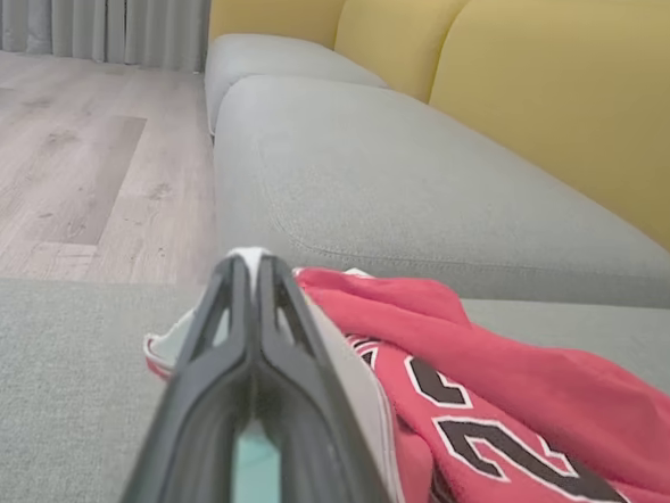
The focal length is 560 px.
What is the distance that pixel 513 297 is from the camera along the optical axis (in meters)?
0.667

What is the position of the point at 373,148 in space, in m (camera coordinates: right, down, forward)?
(0.060, -0.167, 0.911)

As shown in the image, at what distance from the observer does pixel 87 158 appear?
166.4 centimetres

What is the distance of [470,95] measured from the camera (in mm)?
1455

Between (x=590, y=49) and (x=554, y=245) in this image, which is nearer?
(x=554, y=245)

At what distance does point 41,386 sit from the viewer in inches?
11.04

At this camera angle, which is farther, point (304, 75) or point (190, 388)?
point (304, 75)

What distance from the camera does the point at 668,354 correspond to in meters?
0.450

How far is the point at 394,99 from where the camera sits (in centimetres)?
144.4

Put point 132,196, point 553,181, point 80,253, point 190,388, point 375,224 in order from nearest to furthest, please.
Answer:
point 190,388 → point 375,224 → point 553,181 → point 80,253 → point 132,196

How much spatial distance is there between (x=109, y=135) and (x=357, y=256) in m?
1.612

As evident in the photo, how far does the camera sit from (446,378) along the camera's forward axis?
0.981 feet

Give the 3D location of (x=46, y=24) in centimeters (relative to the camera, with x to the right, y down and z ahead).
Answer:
(-175.2, -139.0, 310.5)

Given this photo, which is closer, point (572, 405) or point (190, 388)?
point (190, 388)

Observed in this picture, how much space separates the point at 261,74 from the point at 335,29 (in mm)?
1243

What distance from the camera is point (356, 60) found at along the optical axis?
7.603ft

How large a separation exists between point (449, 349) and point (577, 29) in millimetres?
1017

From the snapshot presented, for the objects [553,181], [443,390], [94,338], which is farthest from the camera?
[553,181]

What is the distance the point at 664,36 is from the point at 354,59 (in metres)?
1.566

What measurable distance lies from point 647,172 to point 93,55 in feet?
10.670

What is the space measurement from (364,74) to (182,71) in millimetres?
1831

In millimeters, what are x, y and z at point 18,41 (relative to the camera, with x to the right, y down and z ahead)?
(-1930, -1293, 3101)

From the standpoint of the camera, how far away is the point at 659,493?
278 mm
